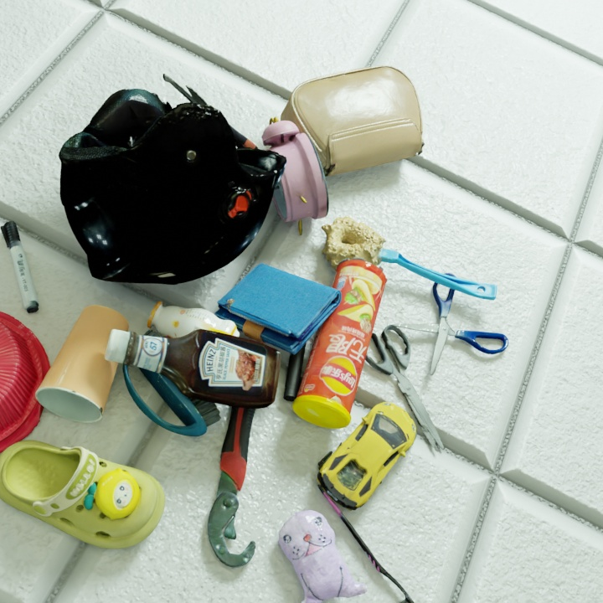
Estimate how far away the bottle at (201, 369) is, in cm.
87.0
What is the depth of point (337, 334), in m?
0.929
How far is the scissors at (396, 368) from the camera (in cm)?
98.4
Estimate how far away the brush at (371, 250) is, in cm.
104.9
